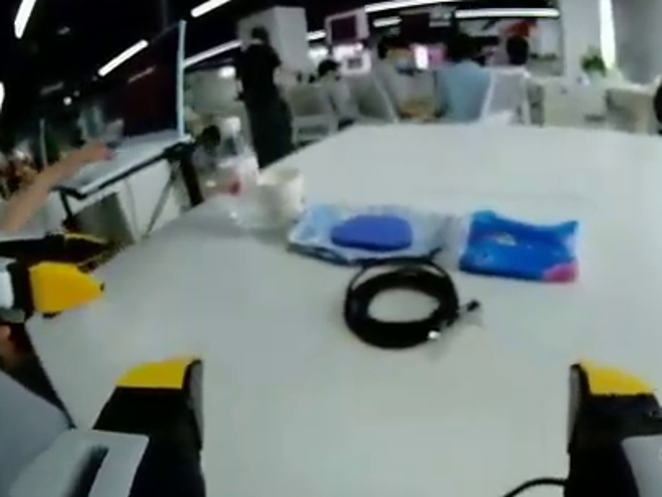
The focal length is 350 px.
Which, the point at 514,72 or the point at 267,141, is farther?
the point at 267,141

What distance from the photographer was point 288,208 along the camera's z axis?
1.598 ft

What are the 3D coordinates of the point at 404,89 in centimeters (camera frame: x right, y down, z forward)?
(50.4, -113.1, 224.0)

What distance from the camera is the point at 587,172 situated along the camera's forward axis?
526 millimetres

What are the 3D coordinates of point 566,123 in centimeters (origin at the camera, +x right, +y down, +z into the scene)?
(209.3, -109.8, 244.1)

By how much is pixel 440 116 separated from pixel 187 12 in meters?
4.364

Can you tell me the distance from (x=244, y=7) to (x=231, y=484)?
5969mm

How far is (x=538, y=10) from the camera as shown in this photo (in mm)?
3767

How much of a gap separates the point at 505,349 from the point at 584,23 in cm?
573.7

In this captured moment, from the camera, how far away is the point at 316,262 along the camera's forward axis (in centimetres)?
43.2

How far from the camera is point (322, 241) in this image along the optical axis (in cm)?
45.7

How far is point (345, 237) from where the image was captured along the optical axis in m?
0.445

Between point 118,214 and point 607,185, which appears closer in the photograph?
point 607,185

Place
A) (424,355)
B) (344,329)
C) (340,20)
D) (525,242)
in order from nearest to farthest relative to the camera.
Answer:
1. (424,355)
2. (344,329)
3. (525,242)
4. (340,20)

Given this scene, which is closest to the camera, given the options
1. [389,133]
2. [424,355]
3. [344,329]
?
[424,355]

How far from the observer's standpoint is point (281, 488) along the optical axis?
189mm

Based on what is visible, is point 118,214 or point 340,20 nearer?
point 118,214

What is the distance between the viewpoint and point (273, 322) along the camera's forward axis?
0.343m

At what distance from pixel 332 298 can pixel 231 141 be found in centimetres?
28.8

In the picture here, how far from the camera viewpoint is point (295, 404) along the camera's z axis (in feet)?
0.824

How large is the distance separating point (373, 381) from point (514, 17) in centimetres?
598.7

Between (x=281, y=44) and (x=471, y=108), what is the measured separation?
4087 millimetres

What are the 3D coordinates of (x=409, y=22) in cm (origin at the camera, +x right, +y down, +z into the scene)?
(73.7, -229.6, 291.8)
